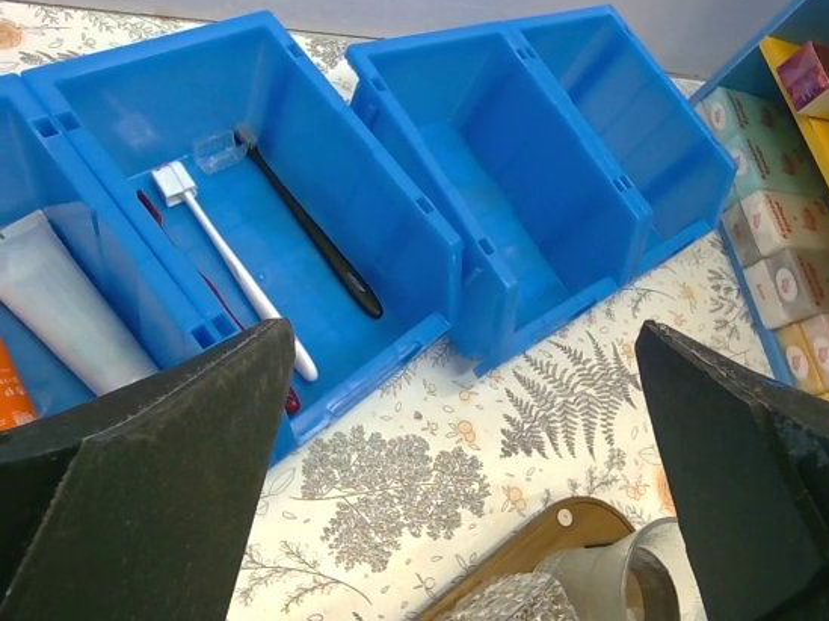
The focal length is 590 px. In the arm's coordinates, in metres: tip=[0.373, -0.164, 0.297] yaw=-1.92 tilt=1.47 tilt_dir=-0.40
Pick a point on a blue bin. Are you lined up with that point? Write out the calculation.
Blue bin: at (132, 106)
Spot straight below the gripper: (275, 514)
Error right in the picture ≈ -0.137 m
Error up in the picture ≈ 0.208 m
Picture right, in the arm's axes = (cos(yaw), sin(yaw)) = (cos(-1.92), sin(-1.92)) = (-0.342, -0.940)
Picture up, in the arm's axes = (-sin(yaw), cos(yaw)) = (0.940, -0.342)
Move = error right × picture right + error up × picture up = -0.137 × (-0.342, -0.940) + 0.208 × (0.940, -0.342) = (0.242, 0.058) m
New position = tip + move = (0.373, -0.164) + (0.242, 0.058) = (0.615, -0.106) m
Distance to move = √(0.242² + 0.058²) = 0.249 m
Lined up (within 0.02 m)? 0.249 ≥ 0.02, so no
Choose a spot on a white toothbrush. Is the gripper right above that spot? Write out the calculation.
White toothbrush: at (175, 183)
Spot straight below the gripper: (275, 514)
Error right in the picture ≈ -0.108 m
Error up in the picture ≈ 0.201 m
Picture right, in the arm's axes = (cos(yaw), sin(yaw)) = (cos(-1.92), sin(-1.92)) = (-0.342, -0.940)
Picture up, in the arm's axes = (-sin(yaw), cos(yaw)) = (0.940, -0.342)
Move = error right × picture right + error up × picture up = -0.108 × (-0.342, -0.940) + 0.201 × (0.940, -0.342) = (0.226, 0.033) m
New position = tip + move = (0.373, -0.164) + (0.226, 0.033) = (0.599, -0.131) m
Distance to move = √(0.226² + 0.033²) = 0.228 m
Lined up (within 0.02 m)? 0.228 ≥ 0.02, so no
